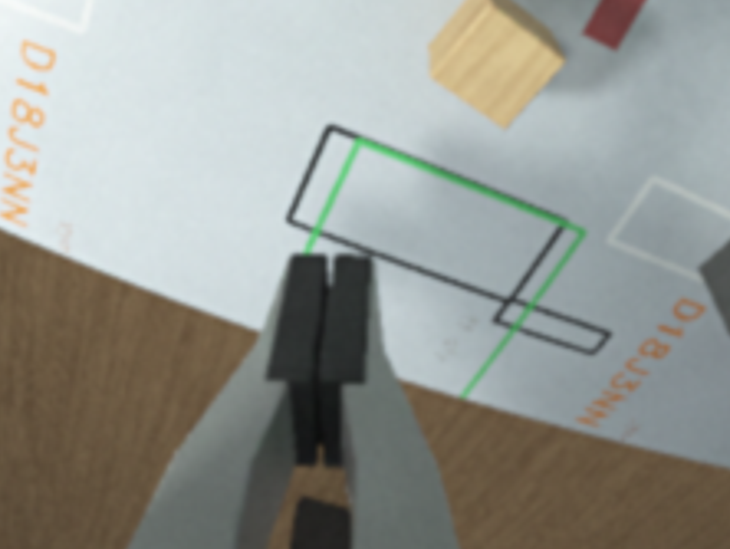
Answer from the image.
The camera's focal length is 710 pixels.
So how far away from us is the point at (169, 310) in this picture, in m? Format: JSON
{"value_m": 1.627}
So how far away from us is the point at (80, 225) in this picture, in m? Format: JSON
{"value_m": 0.318}
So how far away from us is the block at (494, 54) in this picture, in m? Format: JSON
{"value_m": 0.220}
